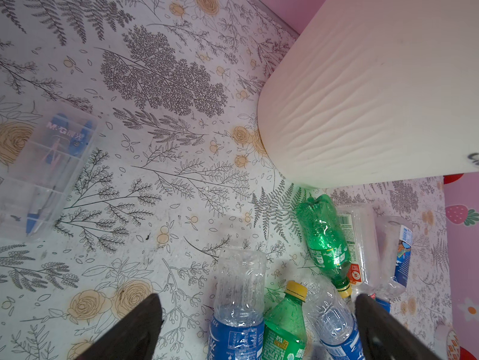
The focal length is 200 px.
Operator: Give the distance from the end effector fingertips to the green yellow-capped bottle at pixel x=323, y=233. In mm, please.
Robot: 242
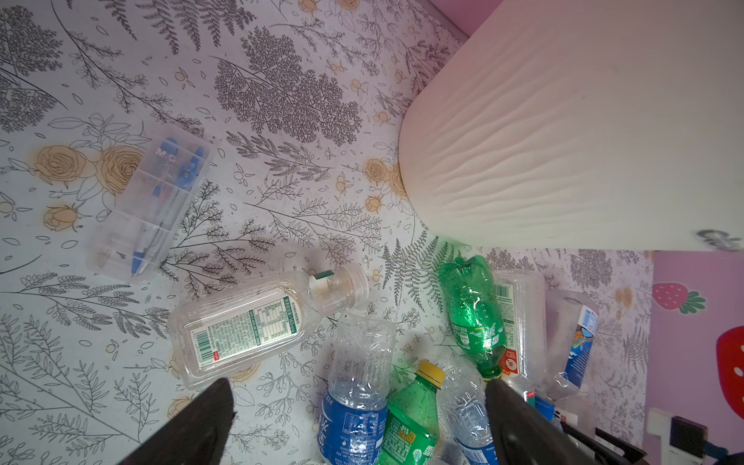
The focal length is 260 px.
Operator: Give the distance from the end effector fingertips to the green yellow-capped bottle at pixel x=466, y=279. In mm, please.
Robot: 254
